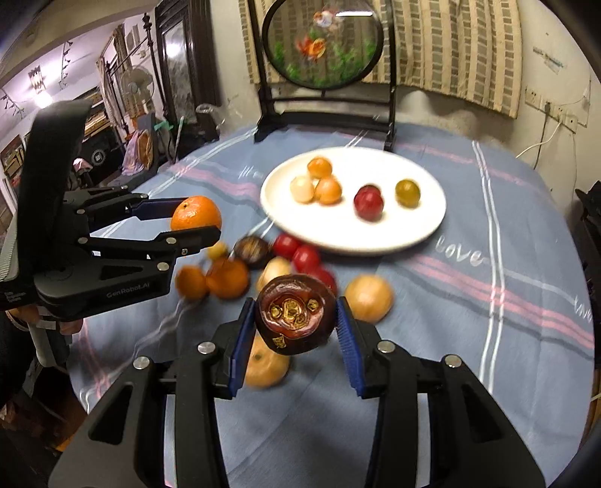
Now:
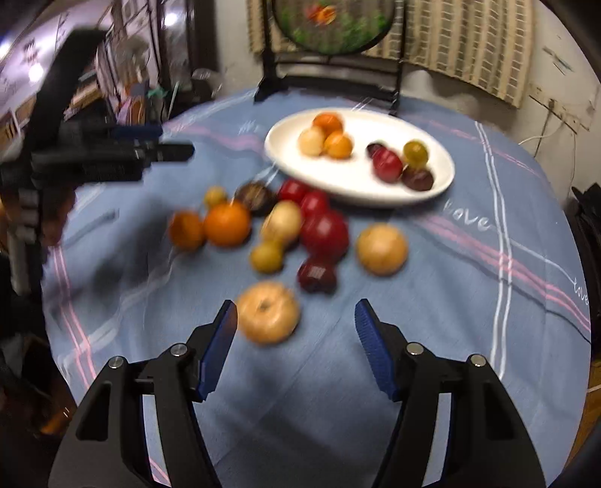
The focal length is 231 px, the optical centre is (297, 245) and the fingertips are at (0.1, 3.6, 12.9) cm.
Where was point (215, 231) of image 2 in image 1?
[216, 284]
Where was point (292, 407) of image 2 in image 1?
[282, 441]
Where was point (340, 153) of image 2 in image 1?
[332, 199]
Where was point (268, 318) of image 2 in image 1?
[261, 366]
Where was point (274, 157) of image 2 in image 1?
[268, 210]
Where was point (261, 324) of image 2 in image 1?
[255, 371]
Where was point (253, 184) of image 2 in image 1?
[251, 237]
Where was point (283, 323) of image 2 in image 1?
[274, 371]
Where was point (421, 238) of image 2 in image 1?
[409, 283]
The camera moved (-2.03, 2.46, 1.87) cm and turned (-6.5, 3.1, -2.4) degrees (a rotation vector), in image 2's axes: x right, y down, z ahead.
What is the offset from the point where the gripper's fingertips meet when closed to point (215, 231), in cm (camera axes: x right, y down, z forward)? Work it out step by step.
Same point in image 1: (216, 284)
Lens distortion: too large to triangulate
Estimated depth ≈ 19.7 cm
Right of the camera ≈ -7.4 cm
Down from the camera ≈ -1.3 cm
Offset = (right, down, depth) - fingertips = (-7.4, -1.3, 19.7) - (0.1, 3.6, 12.9) = (-7.5, -4.9, 6.8) cm
Would the fingertips close on that exact spot? no
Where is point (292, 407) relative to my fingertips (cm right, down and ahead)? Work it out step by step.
Same point in image 1: (282, 441)
Lens distortion: too large to triangulate
Estimated depth ≈ 12.4 cm
Right of the camera ≈ -0.4 cm
Down from the camera ≈ 10.6 cm
Offset = (right, down, depth) - fingertips = (-0.4, 10.6, 12.4) - (0.1, 3.6, 12.9) = (-0.5, 7.0, -0.5) cm
Would the fingertips close on that exact spot? no
